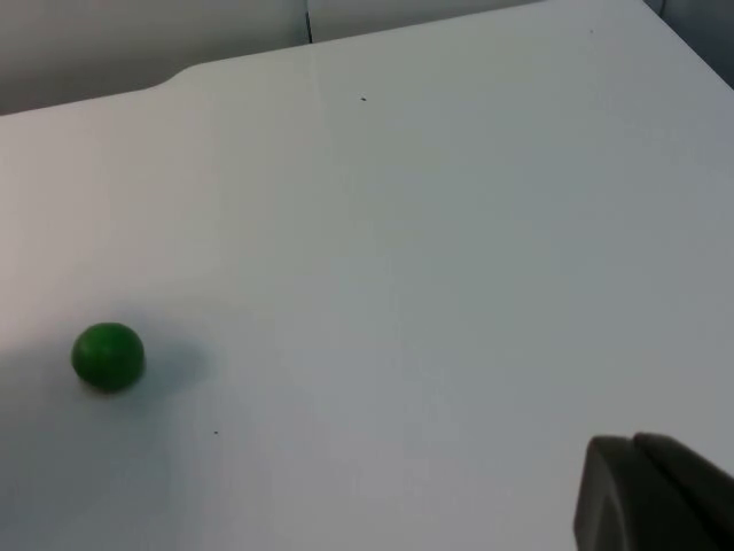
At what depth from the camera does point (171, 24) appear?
29.05 inches

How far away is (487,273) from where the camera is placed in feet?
1.685

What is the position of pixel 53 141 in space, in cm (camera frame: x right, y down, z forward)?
(-29.4, -14.5, 66.4)

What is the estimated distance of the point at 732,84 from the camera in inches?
30.49

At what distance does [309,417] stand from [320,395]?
0.017 m

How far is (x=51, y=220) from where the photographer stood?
58.9 centimetres

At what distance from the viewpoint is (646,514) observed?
9.2cm

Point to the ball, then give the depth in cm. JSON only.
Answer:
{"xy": [109, 357], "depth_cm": 44.8}

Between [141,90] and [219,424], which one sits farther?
[141,90]

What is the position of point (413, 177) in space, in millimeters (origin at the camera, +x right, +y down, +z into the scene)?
(40, -100, 592)

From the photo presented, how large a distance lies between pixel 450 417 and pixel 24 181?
44.0 centimetres

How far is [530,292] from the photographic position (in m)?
0.499

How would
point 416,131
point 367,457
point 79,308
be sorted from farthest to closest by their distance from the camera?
point 416,131, point 79,308, point 367,457

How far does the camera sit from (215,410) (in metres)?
0.455

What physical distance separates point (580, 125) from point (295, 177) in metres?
0.255

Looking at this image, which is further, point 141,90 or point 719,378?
point 141,90

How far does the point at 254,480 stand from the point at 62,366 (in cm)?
16.9

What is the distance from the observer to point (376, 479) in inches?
16.34
